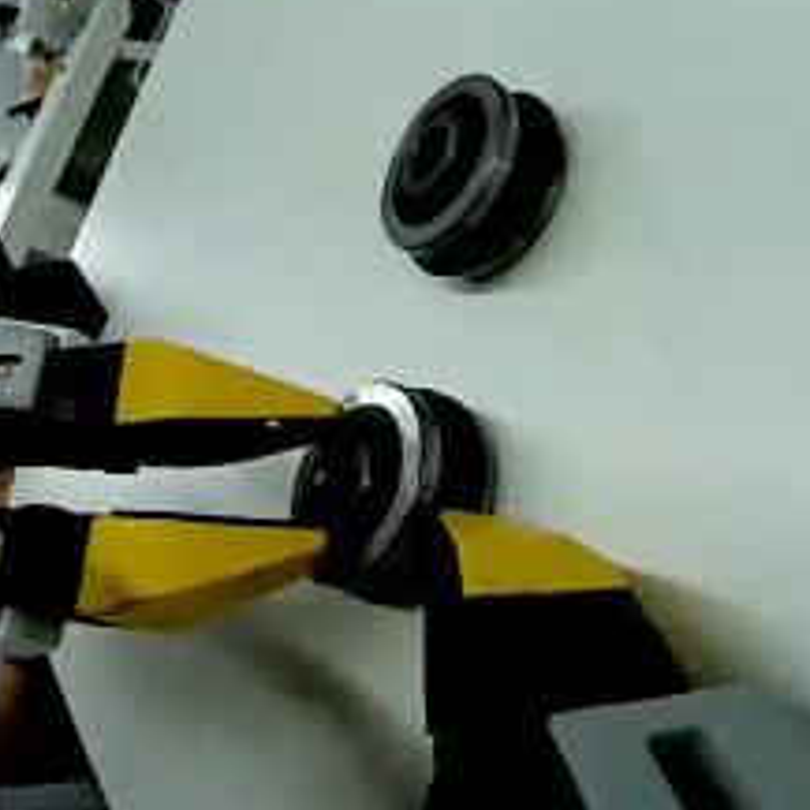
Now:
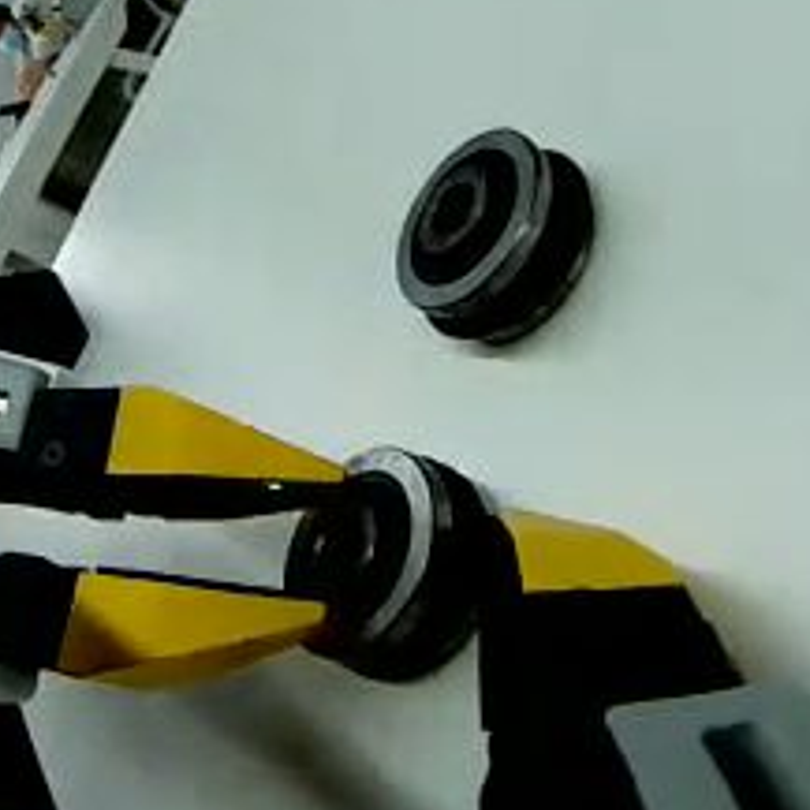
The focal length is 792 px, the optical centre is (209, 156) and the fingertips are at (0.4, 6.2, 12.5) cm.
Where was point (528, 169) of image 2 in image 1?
[496, 109]
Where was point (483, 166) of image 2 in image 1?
[456, 109]
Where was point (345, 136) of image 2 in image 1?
[335, 96]
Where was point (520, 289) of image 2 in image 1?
[495, 222]
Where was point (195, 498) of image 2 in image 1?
[203, 444]
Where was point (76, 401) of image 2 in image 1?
[85, 358]
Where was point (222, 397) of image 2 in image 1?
[221, 344]
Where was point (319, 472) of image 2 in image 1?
[315, 408]
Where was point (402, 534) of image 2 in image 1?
[394, 463]
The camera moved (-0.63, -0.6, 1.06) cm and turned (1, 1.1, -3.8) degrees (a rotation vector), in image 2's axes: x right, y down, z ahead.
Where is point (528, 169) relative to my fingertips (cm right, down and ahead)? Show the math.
Match in image 1: (496, 109)
Lens distortion: too large to triangulate
Depth ≈ 14.2 cm
Right of the camera ≈ 6.1 cm
Down from the camera ≈ 0.2 cm
Offset = (right, down, depth) − fingertips = (6.1, 0.2, 14.2) − (0.4, 6.2, 12.5) = (5.7, -6.0, 1.7) cm
Between the fingers? no
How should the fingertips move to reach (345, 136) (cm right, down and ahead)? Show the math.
Match in image 1: (335, 96)
Lens distortion: small
Without the rotation = (335, 96) rotated by (-1, -1.1, 3.8) degrees = (323, 118)
Shift in x = 323 − 345 = -22 px
Pixels from centre = 323 − 209 = 114 px
Depth = (focal length × move right − pixels from centre × move ahead) ÷ shift = (792 × (-0.63) − 114 × 1.06) ÷ (-22) = (-498.96 − 120.84) ÷ (-22) = -619.8 ÷ (-22) = 28.2 cm
Right of the camera = (x − centre x) × depth ÷ focal length = (345 − 209) × 28.2 ÷ 792 = 4.8 cm
Down from the camera = (y − centre y) × depth ÷ focal length = (136 − 156) × 28.2 ÷ 792 = -0.7 cm
Offset = (right, down, depth) − fingertips = (4.8, -0.7, 28.2) − (0.4, 6.2, 12.5) = (4.4, -6.9, 15.7) cm
Between the fingers? no
